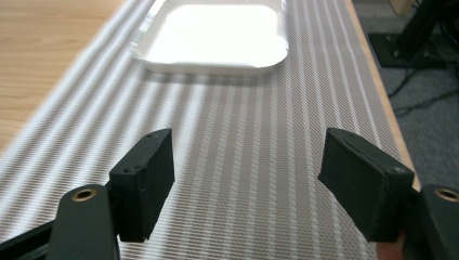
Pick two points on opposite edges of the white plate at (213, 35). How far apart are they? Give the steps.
Actual size ≈ 15.5 cm
Edge pixels: (139, 37), (286, 37)
Size in the image = 286 - 139 = 147 px
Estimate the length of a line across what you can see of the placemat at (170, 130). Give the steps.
Actual size ≈ 30.9 cm
Edge pixels: (22, 130), (397, 130)
Size in the image = 397 - 22 = 375 px
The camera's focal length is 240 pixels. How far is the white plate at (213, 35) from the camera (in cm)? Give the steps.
Depth = focal length × actual size / size in the image = 240 × 15.5 / 147 = 25.3 cm
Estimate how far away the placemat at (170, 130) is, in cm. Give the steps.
Depth = focal length × actual size / size in the image = 240 × 30.9 / 375 = 19.8 cm
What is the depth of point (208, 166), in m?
0.17
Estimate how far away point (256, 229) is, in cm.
14.3
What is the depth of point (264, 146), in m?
0.18
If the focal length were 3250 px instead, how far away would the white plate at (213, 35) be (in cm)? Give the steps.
Depth = focal length × actual size / size in the image = 3250 × 15.5 / 147 = 342.7 cm
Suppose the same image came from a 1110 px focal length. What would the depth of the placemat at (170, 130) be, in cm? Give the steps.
Depth = focal length × actual size / size in the image = 1110 × 30.9 / 375 = 91.5 cm
